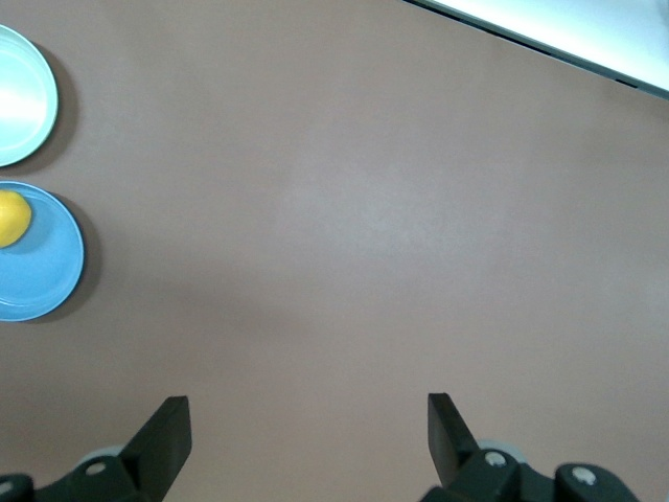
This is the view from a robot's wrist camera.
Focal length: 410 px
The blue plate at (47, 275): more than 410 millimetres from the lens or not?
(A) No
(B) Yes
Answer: B
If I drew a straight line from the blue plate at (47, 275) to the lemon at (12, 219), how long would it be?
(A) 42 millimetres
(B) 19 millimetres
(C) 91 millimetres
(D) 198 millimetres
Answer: C
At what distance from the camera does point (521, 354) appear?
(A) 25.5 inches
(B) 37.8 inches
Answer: A
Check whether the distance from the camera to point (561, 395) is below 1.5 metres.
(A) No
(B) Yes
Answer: B
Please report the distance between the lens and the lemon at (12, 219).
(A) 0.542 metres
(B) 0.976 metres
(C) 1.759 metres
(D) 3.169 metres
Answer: A
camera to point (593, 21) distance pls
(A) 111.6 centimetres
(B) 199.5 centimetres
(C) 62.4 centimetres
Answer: C
